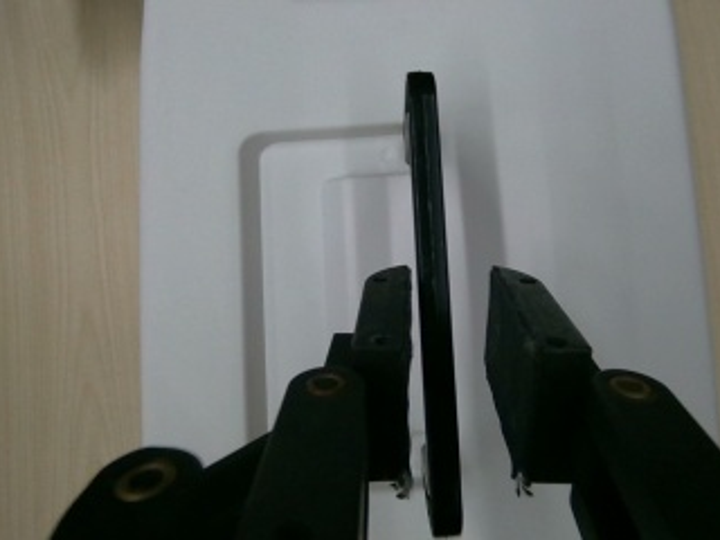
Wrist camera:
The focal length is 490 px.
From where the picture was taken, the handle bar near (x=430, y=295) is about 9.0 centimetres away.
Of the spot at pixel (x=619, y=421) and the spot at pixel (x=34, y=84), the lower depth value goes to the spot at pixel (x=619, y=421).
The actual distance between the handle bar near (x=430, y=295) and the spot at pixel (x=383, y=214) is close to 5.7 centimetres.
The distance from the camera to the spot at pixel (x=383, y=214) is 14.3 centimetres.
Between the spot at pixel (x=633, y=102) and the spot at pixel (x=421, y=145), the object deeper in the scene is the spot at pixel (x=633, y=102).
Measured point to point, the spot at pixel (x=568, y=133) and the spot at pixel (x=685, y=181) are 3.9 centimetres apart.
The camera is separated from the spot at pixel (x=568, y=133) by 13.6 centimetres.
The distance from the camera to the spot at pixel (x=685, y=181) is 13.7 centimetres.
